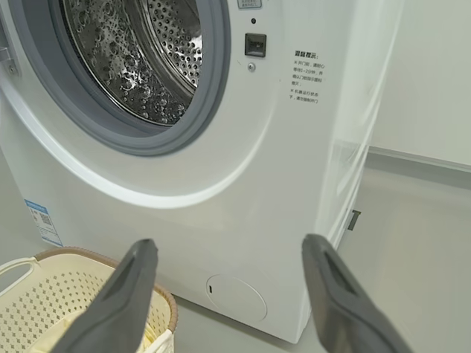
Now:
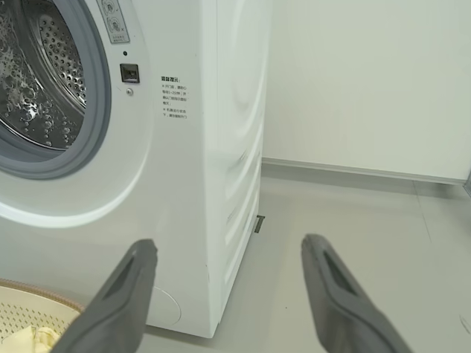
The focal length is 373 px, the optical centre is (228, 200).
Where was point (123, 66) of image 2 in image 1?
[248, 36]
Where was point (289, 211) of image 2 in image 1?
[389, 210]
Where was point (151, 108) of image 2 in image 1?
[275, 87]
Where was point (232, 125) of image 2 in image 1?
[358, 113]
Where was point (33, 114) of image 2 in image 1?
[133, 83]
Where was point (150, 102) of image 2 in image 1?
[275, 81]
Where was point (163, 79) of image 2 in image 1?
[297, 55]
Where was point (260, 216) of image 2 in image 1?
[355, 211]
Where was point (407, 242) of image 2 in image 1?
out of view
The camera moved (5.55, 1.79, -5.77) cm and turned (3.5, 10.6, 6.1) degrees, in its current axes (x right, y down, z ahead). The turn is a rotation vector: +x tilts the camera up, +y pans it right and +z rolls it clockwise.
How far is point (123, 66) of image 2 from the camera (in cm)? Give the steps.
Match in image 1: (248, 36)
Lens distortion: small
Corrected for the turn = (248, 36) rotated by (-3.5, -10.6, -6.1) degrees = (163, 63)
Parallax in x = 163 − 123 = 40 px
Pixels from centre = 163 − 228 = -65 px
Depth = (focal length × move right − pixels from centre × move ahead) / parallax = (373 × 5.55 − (-65) × (-5.77)) / 40 = (2070.15 − 375.05) / 40 = 1695.1 / 40 = 42.4 cm
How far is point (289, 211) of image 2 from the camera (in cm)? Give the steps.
Match in image 1: (389, 210)
Lens distortion: small
Corrected for the turn = (389, 210) rotated by (-3.5, -10.6, -6.1) degrees = (314, 219)
Parallax in x = 314 − 289 = 25 px
Pixels from centre = 314 − 228 = 86 px
Depth = (focal length × move right − pixels from centre × move ahead) / parallax = (373 × 5.55 − 86 × (-5.77)) / 25 = (2070.15 − (-496.22)) / 25 = 2566.37 / 25 = 102.7 cm
